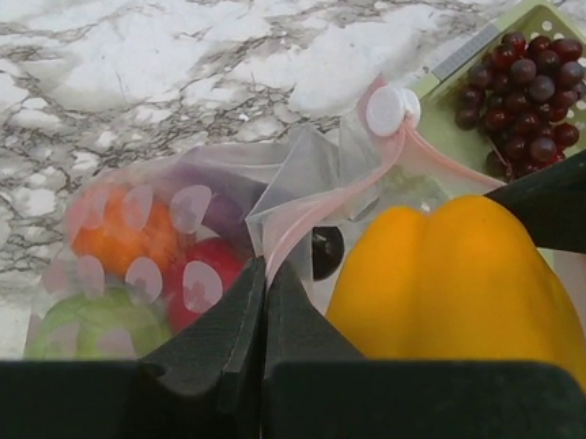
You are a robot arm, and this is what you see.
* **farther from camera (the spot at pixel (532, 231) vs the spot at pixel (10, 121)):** the spot at pixel (10, 121)
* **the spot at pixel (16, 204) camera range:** 15.3 inches
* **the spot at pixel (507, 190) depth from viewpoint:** 6.4 inches
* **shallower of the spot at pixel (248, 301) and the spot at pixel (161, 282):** the spot at pixel (248, 301)
